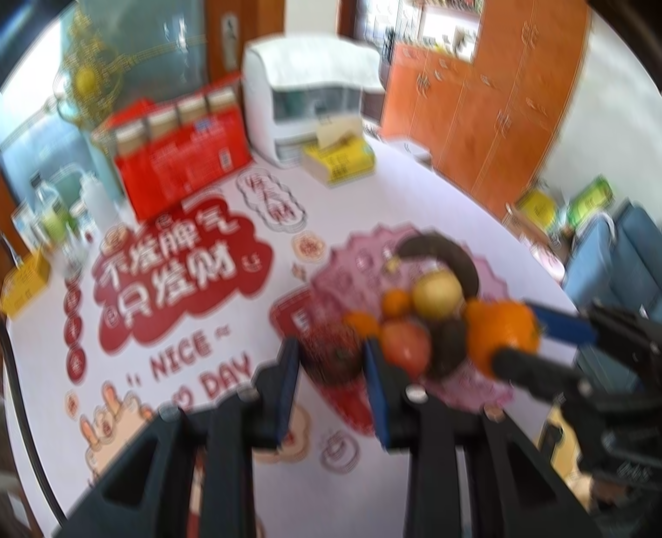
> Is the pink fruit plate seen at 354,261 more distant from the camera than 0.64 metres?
no
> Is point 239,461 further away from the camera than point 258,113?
no
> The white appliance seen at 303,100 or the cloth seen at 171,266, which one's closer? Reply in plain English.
the cloth
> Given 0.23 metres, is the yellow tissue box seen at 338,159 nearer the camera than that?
no
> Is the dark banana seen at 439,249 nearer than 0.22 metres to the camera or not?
no
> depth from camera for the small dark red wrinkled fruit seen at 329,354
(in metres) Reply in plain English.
Estimated at 0.11 metres.
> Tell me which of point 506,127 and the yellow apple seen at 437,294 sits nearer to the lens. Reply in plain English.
The yellow apple seen at 437,294 is closest.
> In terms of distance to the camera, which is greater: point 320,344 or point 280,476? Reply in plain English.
The farther one is point 280,476.
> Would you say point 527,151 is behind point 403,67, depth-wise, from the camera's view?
no
